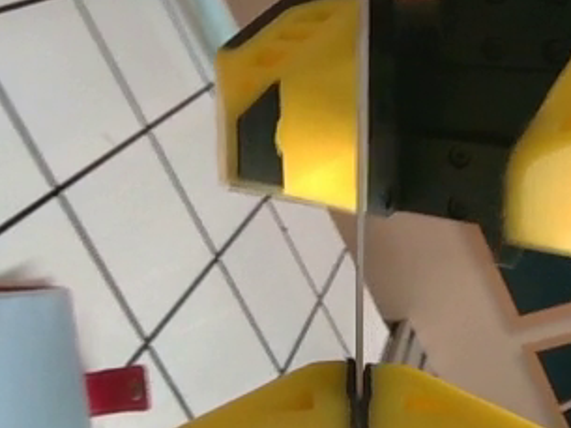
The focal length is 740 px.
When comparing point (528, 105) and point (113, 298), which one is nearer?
point (528, 105)

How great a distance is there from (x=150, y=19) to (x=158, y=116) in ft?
0.26

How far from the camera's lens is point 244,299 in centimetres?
53.6

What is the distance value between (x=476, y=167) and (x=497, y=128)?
12 millimetres

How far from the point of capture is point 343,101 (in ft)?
0.56

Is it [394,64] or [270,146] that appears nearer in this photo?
[270,146]

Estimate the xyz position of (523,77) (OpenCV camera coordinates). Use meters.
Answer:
(0.062, -0.035, 0.186)

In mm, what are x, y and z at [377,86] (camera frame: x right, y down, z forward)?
(24, -34, 193)

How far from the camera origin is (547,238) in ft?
0.38

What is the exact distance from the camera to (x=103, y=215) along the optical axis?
435mm

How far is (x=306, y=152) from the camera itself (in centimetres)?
16.5

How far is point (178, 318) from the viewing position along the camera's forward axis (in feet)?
1.53

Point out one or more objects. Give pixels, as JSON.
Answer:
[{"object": "card", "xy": [360, 279]}]

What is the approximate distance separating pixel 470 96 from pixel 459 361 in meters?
0.64

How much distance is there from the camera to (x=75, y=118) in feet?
1.43

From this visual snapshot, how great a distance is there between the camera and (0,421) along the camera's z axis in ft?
1.09

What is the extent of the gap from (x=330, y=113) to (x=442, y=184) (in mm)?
52

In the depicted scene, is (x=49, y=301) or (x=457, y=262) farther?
(x=457, y=262)
